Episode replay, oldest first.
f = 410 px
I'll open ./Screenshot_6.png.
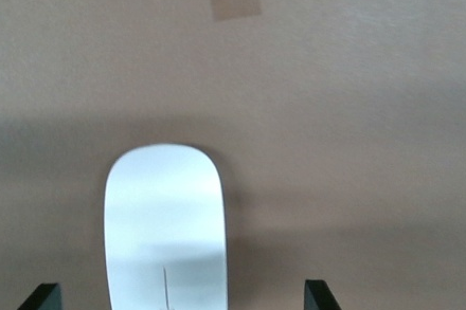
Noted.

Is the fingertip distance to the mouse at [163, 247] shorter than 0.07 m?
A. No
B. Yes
B.
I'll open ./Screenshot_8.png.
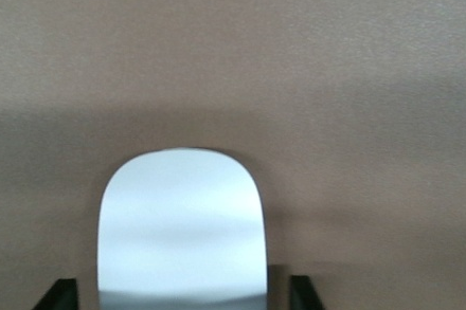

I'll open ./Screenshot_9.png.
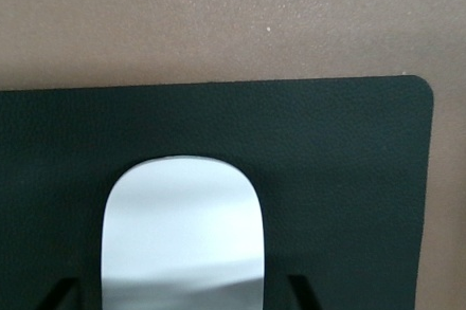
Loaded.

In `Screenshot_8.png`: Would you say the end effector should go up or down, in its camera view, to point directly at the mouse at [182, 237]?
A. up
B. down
A.
